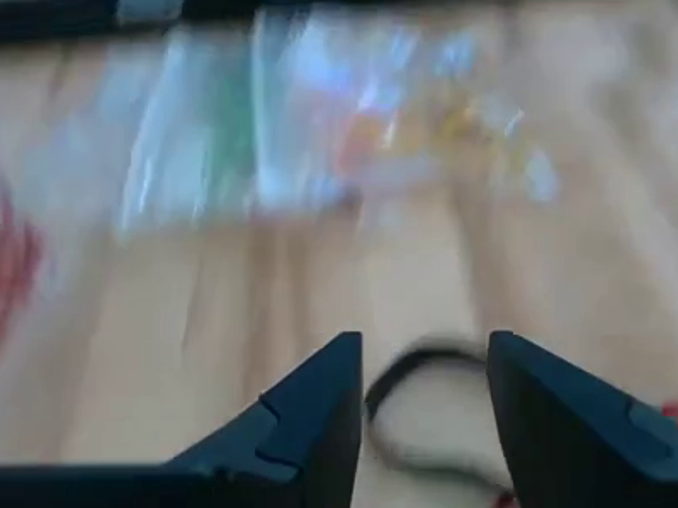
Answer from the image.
Need to know how much deeper point (651, 209) is than point (542, 367).
[a] 18.7 cm
[b] 29.9 cm
[c] 47.8 cm
[d] 11.7 cm
a
Which is the far one, point (503, 503) or point (444, 325)?
[a] point (503, 503)
[b] point (444, 325)
b
Please determine whether point (362, 218) is closer to the camera than point (4, 48).
[a] No
[b] Yes
b
